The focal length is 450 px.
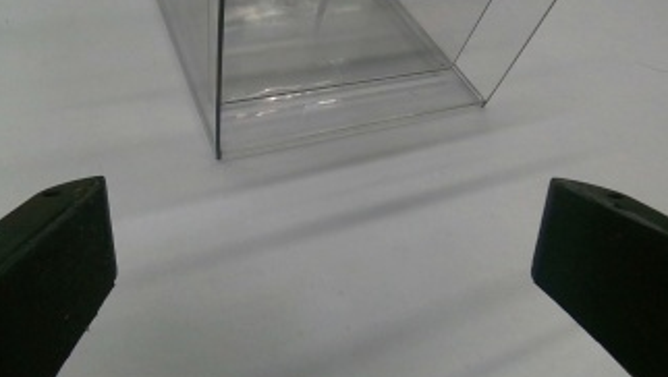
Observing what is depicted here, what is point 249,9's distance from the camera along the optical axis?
26.7 cm

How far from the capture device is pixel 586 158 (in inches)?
9.99

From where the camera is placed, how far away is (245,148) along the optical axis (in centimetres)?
20.5

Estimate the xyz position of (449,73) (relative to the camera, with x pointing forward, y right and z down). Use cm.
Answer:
(27.2, 6.7, -6.8)

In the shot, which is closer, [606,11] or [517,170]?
[517,170]

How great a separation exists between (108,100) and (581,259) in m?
0.198

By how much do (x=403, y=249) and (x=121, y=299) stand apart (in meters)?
0.112

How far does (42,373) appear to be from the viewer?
0.065 m

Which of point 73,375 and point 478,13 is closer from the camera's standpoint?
point 73,375

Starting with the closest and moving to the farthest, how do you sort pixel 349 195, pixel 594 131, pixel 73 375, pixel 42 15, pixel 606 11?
pixel 73 375 → pixel 349 195 → pixel 42 15 → pixel 594 131 → pixel 606 11

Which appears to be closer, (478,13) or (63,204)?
(63,204)

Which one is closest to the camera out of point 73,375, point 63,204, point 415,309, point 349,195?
point 63,204

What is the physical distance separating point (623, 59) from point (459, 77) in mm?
137

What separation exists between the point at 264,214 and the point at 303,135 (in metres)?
0.050

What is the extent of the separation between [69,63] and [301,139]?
0.121 m

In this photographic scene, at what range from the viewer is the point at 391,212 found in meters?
0.203

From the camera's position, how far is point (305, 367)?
0.155 m

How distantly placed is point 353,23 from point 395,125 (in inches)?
3.35

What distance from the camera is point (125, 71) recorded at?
21.6 cm

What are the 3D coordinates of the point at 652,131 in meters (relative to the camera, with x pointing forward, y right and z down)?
(0.282, 0.188, -0.034)

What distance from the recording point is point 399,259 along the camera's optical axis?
0.621ft

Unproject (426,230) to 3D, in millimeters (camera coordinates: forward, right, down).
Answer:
(201, 40, 19)

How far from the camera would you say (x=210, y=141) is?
7.95 inches
